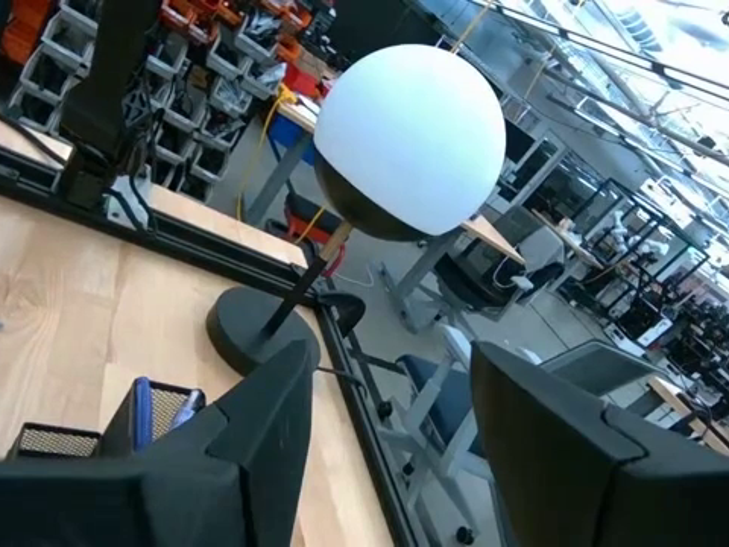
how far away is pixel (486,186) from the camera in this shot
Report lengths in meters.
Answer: 0.5
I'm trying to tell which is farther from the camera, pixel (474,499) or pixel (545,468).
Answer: pixel (474,499)
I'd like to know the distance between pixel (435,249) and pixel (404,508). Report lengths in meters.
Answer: 2.8
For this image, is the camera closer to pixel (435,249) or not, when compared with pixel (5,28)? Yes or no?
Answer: no
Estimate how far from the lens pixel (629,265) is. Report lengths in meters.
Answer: 5.5
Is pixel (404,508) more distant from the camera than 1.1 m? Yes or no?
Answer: no
